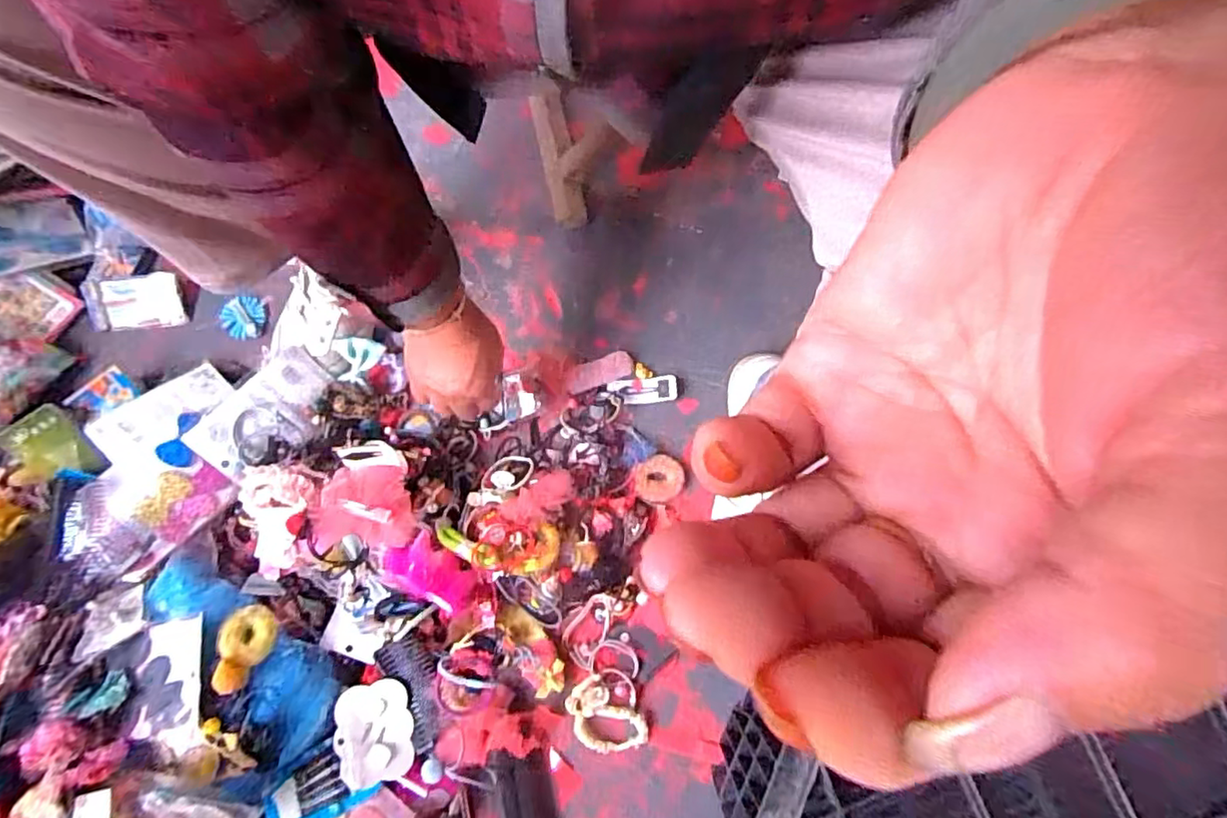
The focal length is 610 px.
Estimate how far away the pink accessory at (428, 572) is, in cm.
56.9
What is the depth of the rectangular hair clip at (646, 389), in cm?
64.8
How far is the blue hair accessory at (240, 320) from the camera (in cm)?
68.3
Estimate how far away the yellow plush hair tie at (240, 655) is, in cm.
54.0
